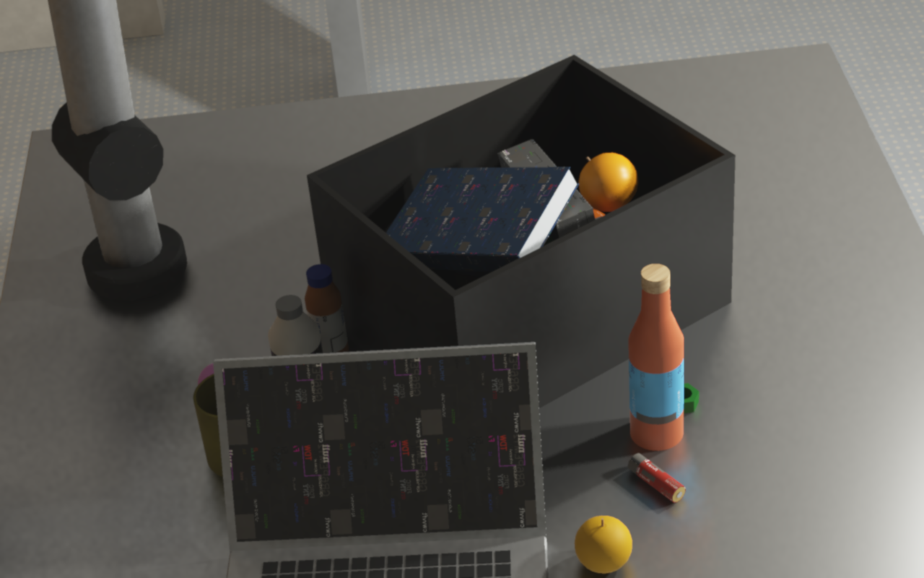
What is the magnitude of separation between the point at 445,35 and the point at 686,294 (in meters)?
2.231

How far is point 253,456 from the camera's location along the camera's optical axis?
74.02 inches

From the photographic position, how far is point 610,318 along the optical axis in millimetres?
2054

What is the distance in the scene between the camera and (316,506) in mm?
1886

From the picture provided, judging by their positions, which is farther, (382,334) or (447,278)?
(447,278)

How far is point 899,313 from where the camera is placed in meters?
2.140

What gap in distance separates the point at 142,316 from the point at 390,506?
52.7cm

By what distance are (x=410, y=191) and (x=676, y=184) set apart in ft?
1.153

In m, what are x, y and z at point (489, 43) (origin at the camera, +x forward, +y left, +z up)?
(4.197, -0.064, 0.582)

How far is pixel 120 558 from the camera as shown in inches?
75.52

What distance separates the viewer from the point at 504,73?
408.8 cm

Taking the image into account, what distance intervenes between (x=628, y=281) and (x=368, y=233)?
0.306 meters

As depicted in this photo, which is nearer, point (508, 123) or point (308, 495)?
point (308, 495)

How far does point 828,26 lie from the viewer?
13.599 feet

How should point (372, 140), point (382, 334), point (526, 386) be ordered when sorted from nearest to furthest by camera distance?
point (526, 386)
point (382, 334)
point (372, 140)

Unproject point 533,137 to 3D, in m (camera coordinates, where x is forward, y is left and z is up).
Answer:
(2.260, -0.092, 0.193)

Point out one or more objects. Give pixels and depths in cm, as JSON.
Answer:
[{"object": "battery", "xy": [656, 477], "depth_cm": 192.7}]

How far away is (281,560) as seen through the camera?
1.883m
